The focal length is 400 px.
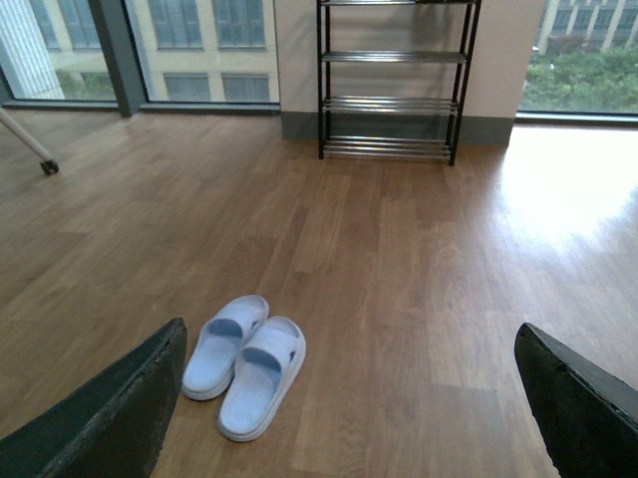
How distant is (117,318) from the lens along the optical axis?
0.827 meters

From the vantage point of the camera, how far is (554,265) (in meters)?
0.978

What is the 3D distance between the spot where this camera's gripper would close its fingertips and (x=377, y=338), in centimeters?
70.4

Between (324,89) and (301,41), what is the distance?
0.626 feet

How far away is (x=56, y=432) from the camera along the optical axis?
0.203ft

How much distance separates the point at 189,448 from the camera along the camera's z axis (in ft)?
1.976

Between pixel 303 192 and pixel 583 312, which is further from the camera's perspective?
pixel 303 192

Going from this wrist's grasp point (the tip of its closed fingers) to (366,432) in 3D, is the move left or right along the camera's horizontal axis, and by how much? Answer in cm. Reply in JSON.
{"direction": "right", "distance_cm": 6.5}

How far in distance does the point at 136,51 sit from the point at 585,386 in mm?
2453

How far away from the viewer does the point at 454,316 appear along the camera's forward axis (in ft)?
2.715

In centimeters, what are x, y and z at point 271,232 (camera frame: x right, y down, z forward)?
(-13.3, -3.2, 111.2)

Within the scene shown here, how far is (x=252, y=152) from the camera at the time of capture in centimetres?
163.7

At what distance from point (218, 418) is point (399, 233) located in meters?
0.683

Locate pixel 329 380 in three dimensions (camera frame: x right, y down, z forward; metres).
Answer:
(0.018, 0.241, 0.697)

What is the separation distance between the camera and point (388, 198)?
50.61 inches

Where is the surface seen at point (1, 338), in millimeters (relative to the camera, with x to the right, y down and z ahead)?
(-635, 189, 786)

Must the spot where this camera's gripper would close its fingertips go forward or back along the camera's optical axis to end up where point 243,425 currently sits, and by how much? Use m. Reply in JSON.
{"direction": "forward", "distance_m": 0.513}

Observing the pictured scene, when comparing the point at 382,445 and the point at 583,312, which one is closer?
the point at 382,445

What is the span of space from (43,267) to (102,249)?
5.42 inches

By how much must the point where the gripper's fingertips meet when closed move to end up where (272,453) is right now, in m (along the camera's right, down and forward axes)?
(-0.078, 0.293, 0.492)

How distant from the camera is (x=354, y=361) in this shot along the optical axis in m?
0.731

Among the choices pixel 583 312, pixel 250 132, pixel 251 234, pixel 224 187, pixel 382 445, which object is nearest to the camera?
pixel 382 445

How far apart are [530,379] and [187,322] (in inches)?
31.75

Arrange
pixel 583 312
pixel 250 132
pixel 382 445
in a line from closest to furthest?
1. pixel 382 445
2. pixel 583 312
3. pixel 250 132

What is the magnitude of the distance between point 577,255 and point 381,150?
81.2cm

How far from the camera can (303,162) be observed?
1.540 m

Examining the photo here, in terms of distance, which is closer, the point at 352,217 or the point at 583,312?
the point at 583,312
